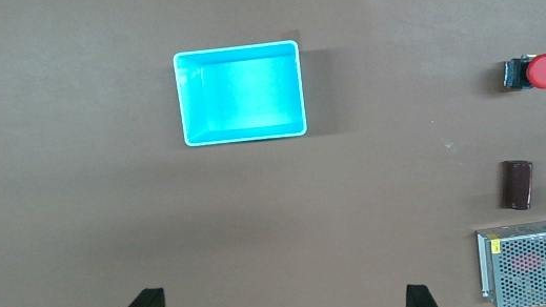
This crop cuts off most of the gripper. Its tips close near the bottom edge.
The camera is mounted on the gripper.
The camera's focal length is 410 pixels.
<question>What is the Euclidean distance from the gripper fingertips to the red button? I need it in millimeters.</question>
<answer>415 mm</answer>
